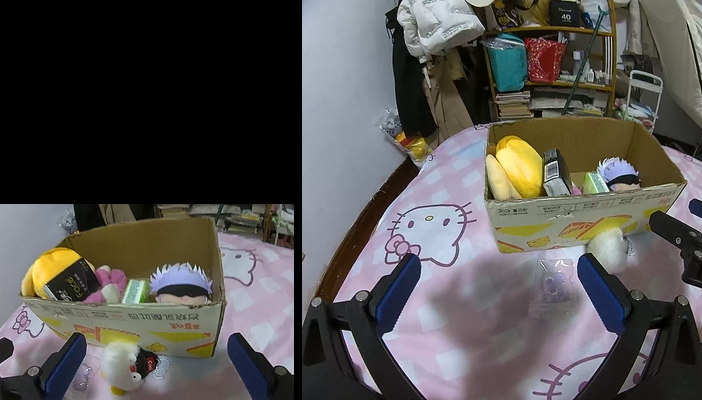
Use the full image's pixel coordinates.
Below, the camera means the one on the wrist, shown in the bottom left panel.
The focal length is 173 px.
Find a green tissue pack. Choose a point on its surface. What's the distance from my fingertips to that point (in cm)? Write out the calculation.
Where the fingertips would meet: at (158, 332), depth ~ 12.9 cm
Green tissue pack: at (134, 291), depth ~ 21.5 cm
Forward = object depth - fingertip depth = 21.5 - 12.9 = 8.6 cm
Right of the fingertips ~ -2.9 cm
Down from the fingertips ~ -2.9 cm
Straight-line distance = sqrt(forward**2 + right**2 + down**2) = sqrt(8.6**2 + (-2.9)**2 + (-2.9)**2) = 9.5 cm
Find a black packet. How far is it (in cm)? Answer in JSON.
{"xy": [74, 281], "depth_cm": 18.6}
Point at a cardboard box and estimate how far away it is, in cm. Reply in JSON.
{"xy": [130, 323], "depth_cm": 14.7}
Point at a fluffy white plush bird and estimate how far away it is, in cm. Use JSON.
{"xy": [124, 365], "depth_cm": 16.6}
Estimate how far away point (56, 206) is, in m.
0.95
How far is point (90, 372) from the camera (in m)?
0.20
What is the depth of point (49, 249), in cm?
101.0
